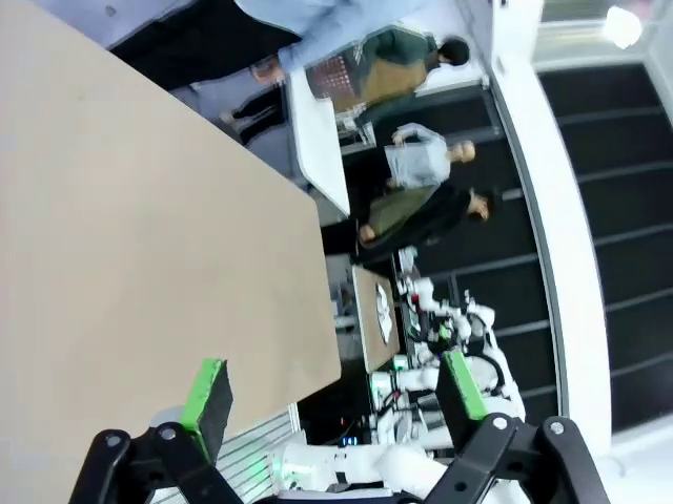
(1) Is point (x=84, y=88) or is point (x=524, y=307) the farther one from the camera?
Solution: point (x=524, y=307)
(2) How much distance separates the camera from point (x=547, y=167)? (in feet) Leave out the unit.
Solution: 14.2
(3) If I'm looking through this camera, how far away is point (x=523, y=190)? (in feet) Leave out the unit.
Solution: 15.2
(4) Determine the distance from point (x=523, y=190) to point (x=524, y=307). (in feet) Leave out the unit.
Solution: 5.1
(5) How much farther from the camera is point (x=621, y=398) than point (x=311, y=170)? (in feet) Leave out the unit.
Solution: 7.2
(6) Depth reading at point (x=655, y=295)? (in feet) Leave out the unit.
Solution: 11.7
